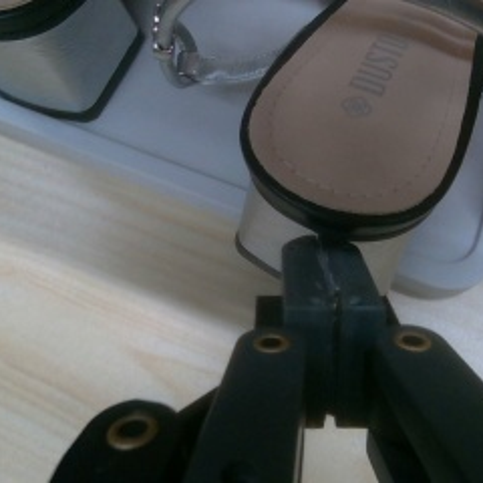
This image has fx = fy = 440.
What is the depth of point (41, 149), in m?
0.183
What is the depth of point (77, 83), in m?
0.165
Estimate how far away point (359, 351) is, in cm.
7.8
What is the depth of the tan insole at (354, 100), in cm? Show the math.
Physical size ≈ 4.3 cm
Opposite edges: (281, 68), (456, 144)
Size in the image = √((456 − 281)² + (144 − 68)²) = 191 px
Distance = focal length × physical size ÷ size in the image = 440 × 4.3 ÷ 191 = 9.9 cm
